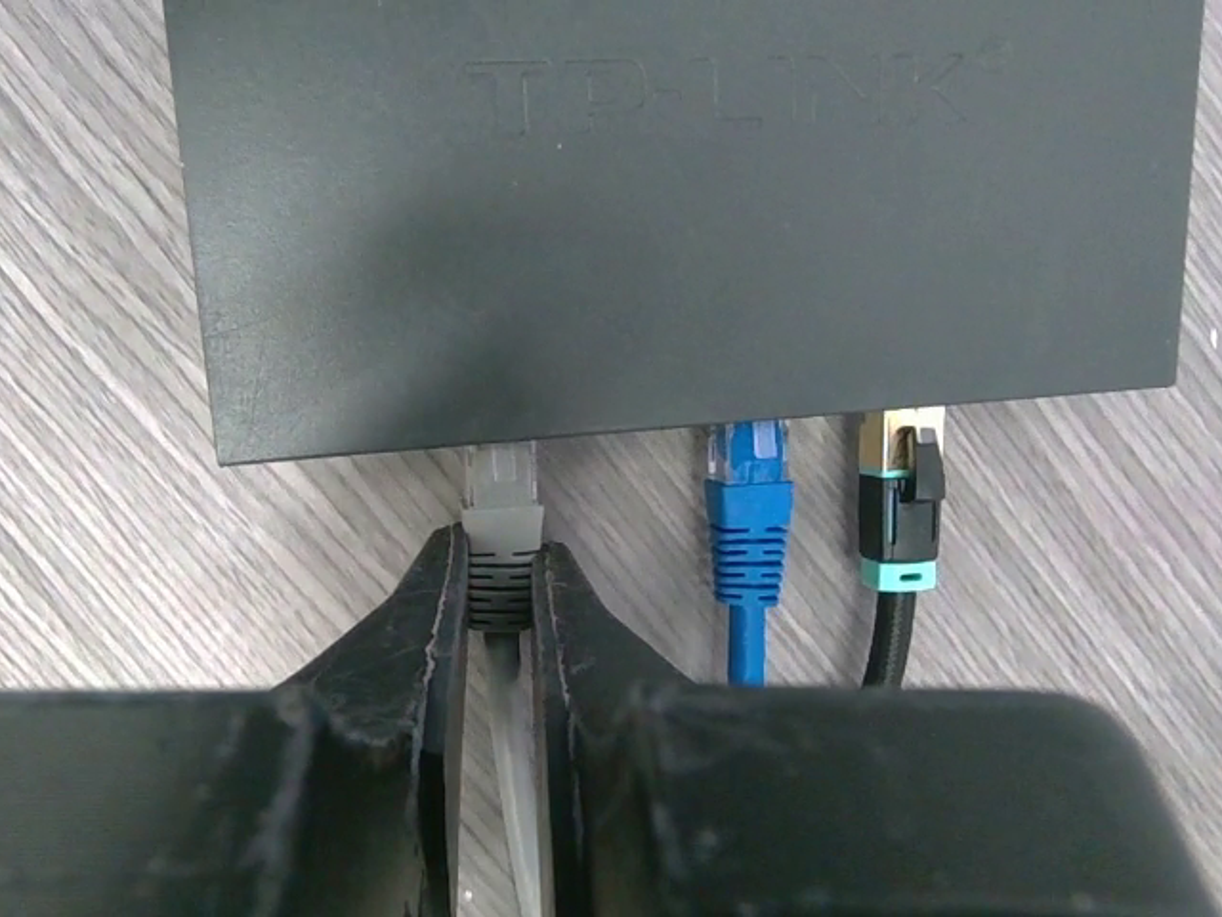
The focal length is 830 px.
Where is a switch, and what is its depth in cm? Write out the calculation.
Pixel: (680, 211)
Opposite edges: (191, 232), (1186, 232)
Size in pixels = 1186 − 191 = 995 px
Real size ≈ 15.9 cm
Depth = focal length × real size / size in pixels = 830 × 15.9 / 995 = 13.3 cm
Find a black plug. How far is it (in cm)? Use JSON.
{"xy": [898, 516], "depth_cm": 14.5}
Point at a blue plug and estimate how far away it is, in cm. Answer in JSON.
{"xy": [749, 507], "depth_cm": 14.2}
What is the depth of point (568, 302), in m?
0.125
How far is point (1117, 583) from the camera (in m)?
0.167
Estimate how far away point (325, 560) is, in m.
0.151
